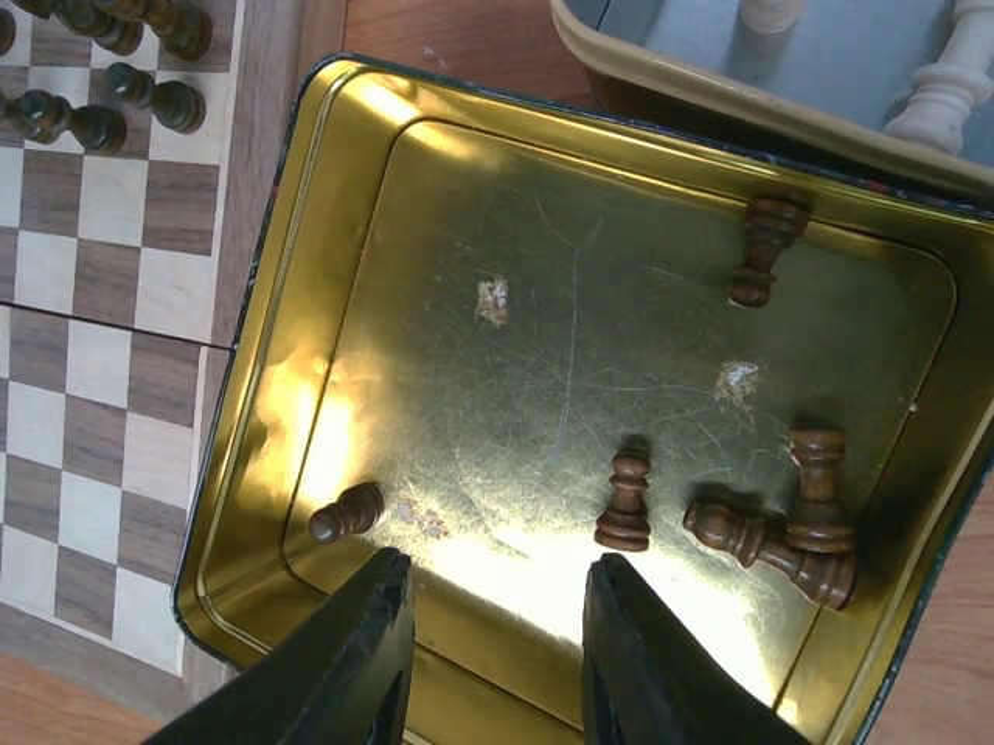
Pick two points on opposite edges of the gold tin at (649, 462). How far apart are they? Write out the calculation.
Physical size ≈ 17.0 cm
Edges: (234, 358), (946, 537)
Apparent size = √((946 − 234)² + (537 − 358)²) = 734 px
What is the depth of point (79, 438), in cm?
22.5
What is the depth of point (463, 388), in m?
0.197
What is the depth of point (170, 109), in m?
0.190
